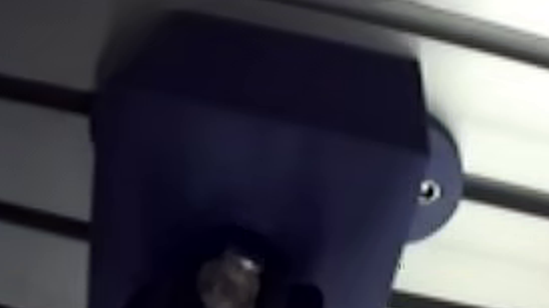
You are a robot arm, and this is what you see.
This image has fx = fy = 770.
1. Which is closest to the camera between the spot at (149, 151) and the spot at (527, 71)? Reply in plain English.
Going with the spot at (149, 151).
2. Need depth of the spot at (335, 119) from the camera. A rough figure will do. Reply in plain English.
About 17 cm from the camera.
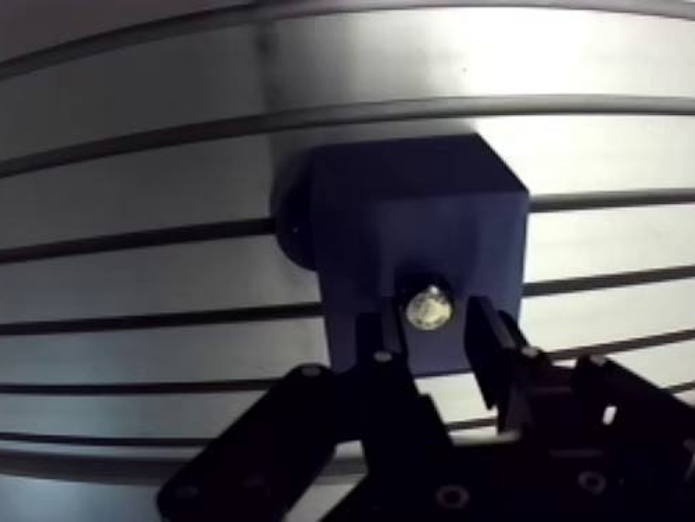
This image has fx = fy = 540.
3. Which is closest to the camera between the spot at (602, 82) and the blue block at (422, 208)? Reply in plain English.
Going with the blue block at (422, 208).
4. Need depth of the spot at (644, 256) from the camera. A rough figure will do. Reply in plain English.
About 26 cm from the camera.
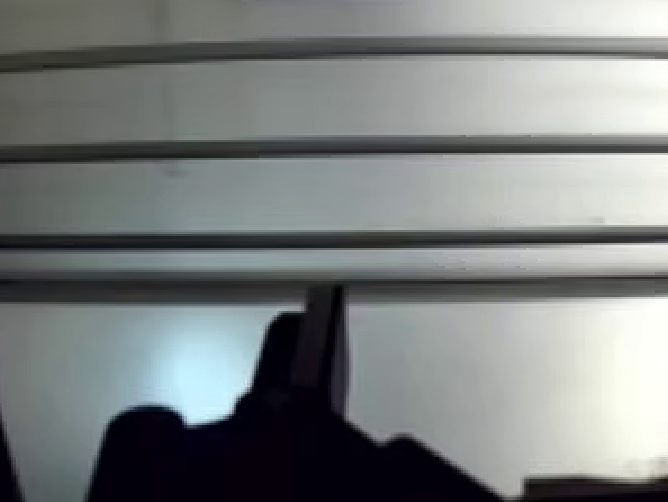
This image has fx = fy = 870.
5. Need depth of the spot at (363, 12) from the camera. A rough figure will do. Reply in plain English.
About 40 cm from the camera.
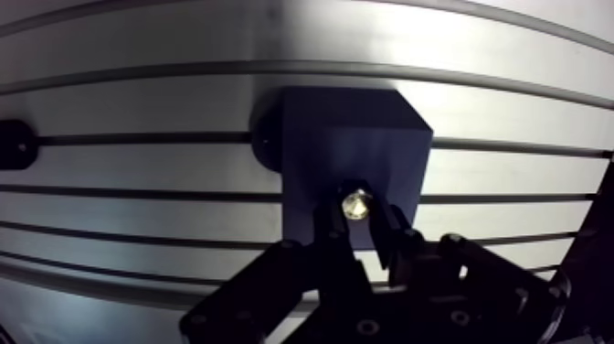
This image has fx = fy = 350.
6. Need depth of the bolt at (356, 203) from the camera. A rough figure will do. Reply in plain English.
About 17 cm from the camera.
